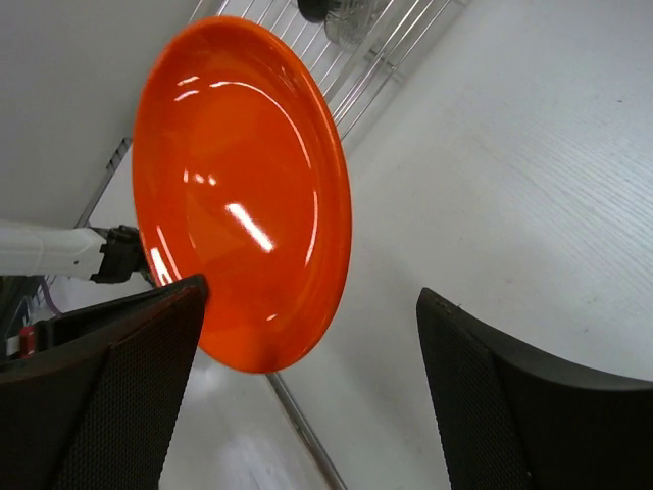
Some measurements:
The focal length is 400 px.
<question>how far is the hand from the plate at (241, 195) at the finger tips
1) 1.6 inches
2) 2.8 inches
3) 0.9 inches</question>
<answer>2) 2.8 inches</answer>
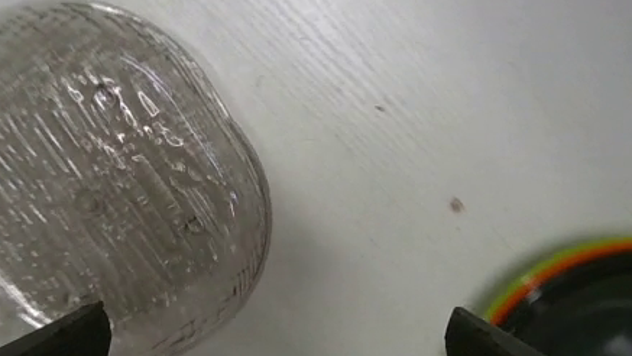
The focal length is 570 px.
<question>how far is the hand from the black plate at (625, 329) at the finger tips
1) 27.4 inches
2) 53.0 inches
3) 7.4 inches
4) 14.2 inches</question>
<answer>3) 7.4 inches</answer>
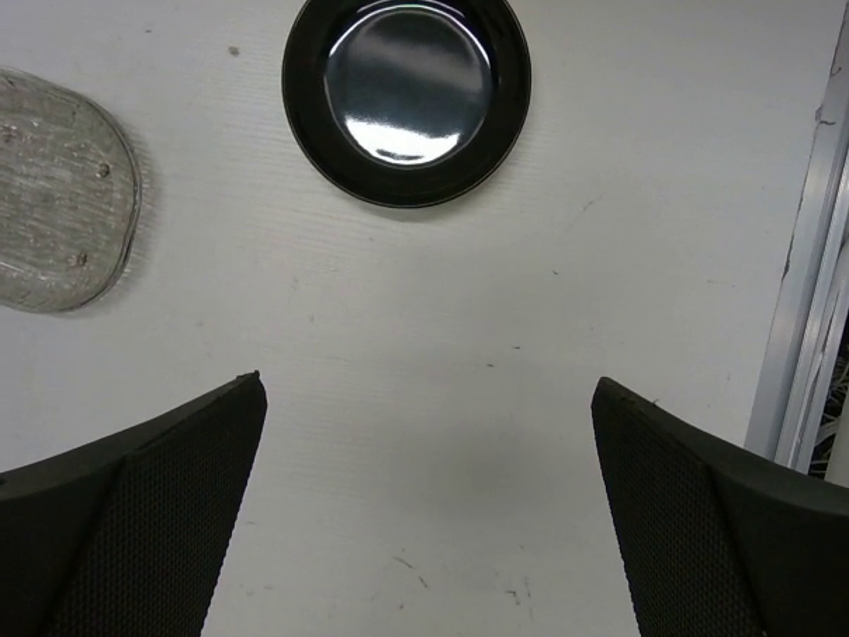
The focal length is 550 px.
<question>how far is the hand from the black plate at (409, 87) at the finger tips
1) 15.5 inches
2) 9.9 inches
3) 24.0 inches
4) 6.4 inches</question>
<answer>2) 9.9 inches</answer>
